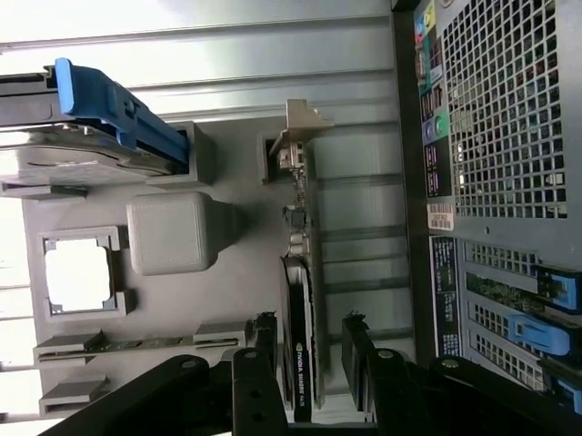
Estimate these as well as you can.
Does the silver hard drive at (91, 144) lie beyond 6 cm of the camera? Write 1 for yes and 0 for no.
1

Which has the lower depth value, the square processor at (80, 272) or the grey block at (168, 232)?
The grey block.

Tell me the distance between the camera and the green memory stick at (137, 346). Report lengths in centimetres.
25.0 cm.

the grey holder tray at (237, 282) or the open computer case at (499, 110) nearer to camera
The open computer case.

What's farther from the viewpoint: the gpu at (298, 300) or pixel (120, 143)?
The gpu at (298, 300).

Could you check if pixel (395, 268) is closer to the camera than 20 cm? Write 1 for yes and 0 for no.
0

